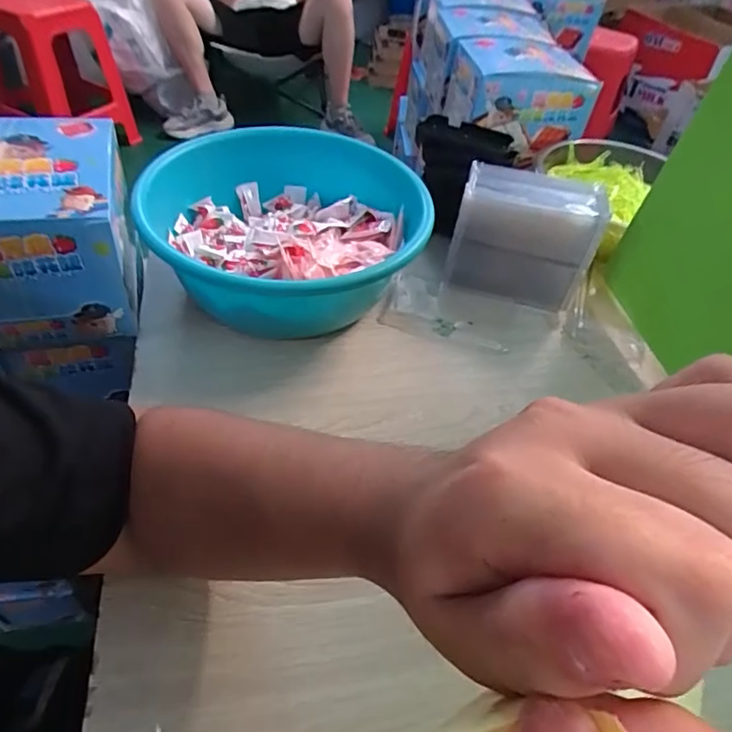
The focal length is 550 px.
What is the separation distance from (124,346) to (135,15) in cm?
202.0

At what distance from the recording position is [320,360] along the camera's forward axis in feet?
1.749

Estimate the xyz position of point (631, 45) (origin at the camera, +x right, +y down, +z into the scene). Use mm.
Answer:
(808, -978, 1688)

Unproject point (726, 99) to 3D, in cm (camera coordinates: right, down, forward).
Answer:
(28.4, -21.0, 43.7)

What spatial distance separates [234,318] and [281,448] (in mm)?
281

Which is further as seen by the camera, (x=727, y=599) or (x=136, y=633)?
(x=136, y=633)

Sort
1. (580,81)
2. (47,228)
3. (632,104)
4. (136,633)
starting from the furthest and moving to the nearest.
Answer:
(632,104)
(580,81)
(47,228)
(136,633)

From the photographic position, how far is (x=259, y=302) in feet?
1.527

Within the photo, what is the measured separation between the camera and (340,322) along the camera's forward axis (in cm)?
53.7

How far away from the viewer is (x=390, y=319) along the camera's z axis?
578 millimetres

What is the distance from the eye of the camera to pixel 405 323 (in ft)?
1.902

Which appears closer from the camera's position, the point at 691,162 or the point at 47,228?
the point at 47,228

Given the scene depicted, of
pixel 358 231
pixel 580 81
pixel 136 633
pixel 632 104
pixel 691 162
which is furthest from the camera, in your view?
pixel 632 104

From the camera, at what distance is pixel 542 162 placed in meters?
0.719

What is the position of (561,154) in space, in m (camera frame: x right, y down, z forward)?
(0.257, -0.279, 0.726)

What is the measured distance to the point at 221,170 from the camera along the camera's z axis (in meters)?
0.635

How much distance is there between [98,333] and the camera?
504 millimetres

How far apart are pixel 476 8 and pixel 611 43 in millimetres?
1027

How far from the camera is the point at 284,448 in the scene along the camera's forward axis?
0.862 feet

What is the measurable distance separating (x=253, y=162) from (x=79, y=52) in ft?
6.614

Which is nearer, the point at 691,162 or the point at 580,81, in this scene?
the point at 691,162

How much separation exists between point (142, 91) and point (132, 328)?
2.166 m

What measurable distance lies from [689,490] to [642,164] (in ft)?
2.382
